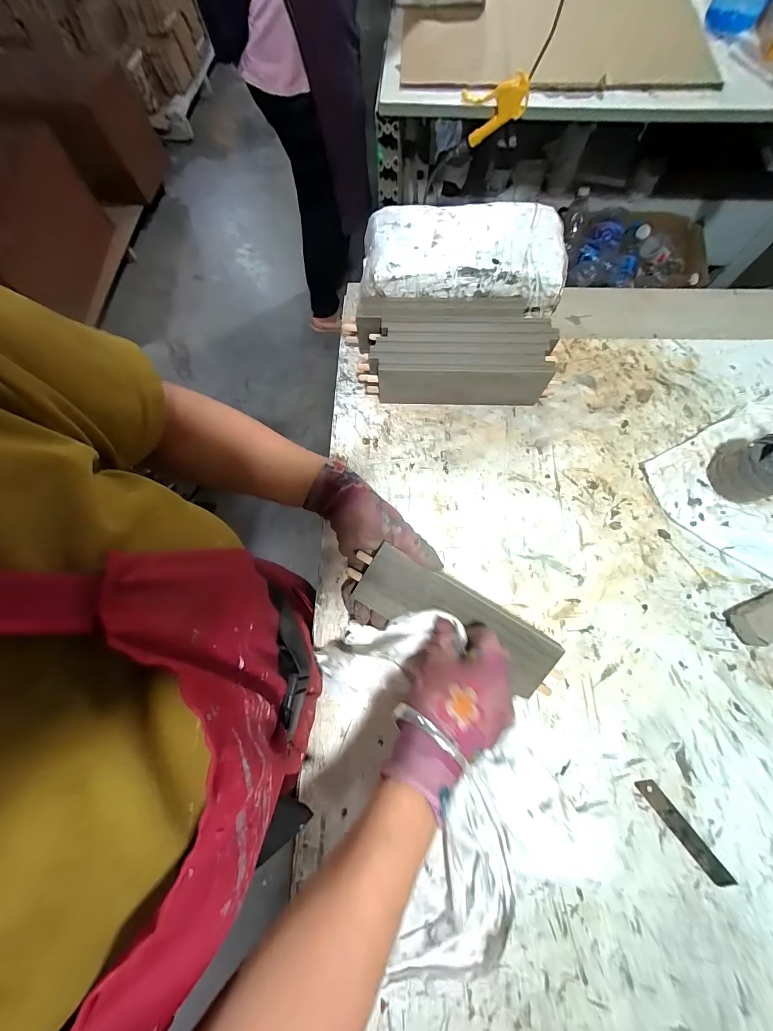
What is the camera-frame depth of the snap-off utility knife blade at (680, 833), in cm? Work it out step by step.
Edge pixels: (641, 781), (728, 886)
Actual size across the line of sight: about 12.6 cm
Size in pixels = sqrt((728 - 641)^2 + (886 - 781)^2) = 136 px
Focal length: about 350 px
Distance from the camera = focal length * actual size / size in pixels = 350 * 12.6 / 136 = 32.4 cm
